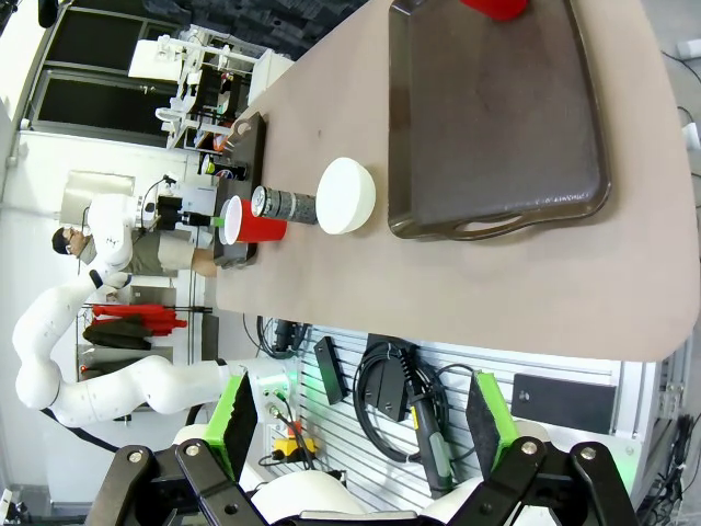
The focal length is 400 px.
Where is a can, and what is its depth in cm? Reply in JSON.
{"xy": [271, 203], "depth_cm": 63.0}
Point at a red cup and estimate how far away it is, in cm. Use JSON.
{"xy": [244, 227], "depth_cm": 74.4}
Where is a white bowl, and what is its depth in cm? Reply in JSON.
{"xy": [346, 185], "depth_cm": 54.7}
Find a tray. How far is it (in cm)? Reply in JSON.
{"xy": [497, 145], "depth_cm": 40.1}
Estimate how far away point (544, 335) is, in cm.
35.3
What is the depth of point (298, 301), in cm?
74.8
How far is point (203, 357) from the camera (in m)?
4.06
